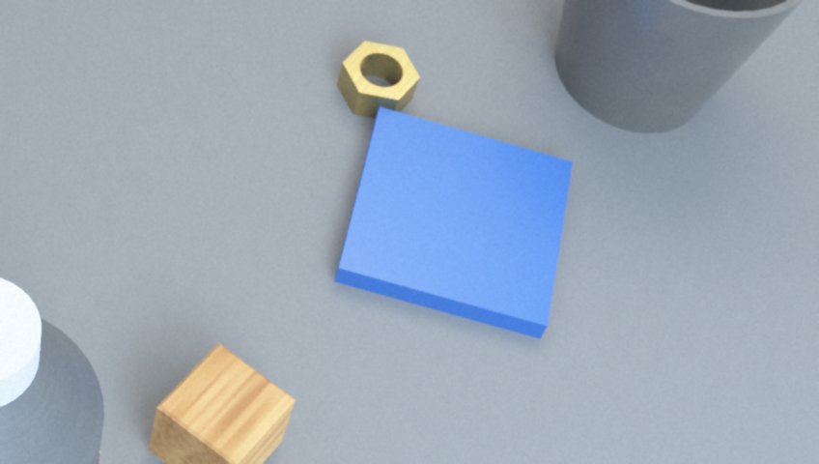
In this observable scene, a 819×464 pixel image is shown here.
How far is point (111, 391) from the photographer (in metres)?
0.535

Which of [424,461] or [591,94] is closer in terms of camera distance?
[424,461]

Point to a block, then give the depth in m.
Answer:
(220,415), 0.504 m

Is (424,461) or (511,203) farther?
(511,203)

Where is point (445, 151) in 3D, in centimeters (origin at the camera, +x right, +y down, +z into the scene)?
(1.3, -3.0, 61.1)

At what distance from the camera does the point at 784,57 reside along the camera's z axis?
2.267 feet

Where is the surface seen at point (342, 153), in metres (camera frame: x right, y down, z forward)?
(-0.025, -0.029, 0.611)

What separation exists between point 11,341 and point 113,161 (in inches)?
8.17

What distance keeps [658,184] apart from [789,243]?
0.055m

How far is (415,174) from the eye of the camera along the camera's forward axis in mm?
601

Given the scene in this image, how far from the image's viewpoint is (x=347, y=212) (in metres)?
0.596

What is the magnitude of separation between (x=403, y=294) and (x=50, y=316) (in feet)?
0.396

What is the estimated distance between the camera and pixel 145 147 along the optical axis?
0.593 m

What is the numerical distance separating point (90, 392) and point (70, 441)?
0.053 ft

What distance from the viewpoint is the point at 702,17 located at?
57.6 centimetres

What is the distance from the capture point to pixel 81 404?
417 millimetres

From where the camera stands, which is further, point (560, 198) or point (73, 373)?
point (560, 198)

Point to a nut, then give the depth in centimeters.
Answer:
(383, 68), 63.1 centimeters

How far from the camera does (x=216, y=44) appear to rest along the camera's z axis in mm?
627
